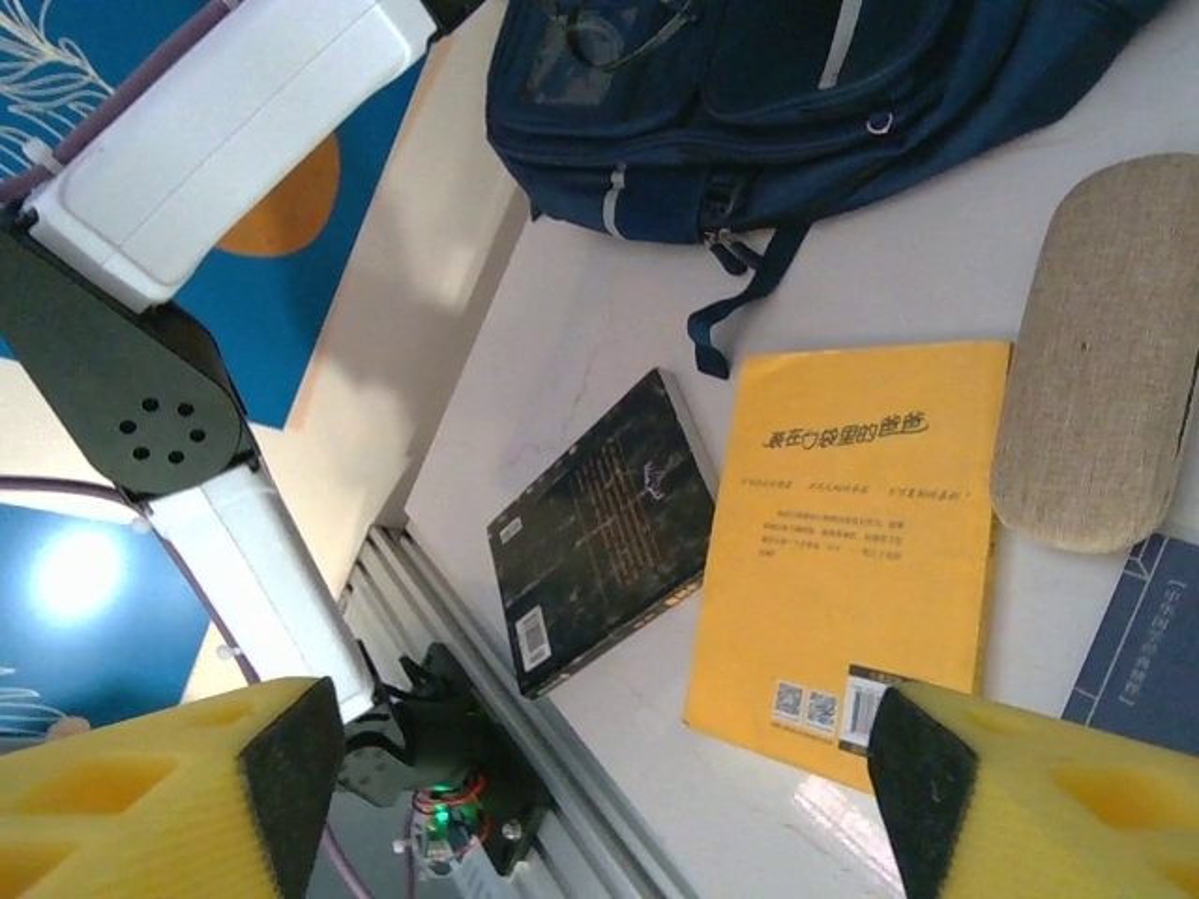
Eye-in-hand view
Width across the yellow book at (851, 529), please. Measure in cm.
I'd put it at 14cm.
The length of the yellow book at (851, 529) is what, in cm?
About 21cm, I think.
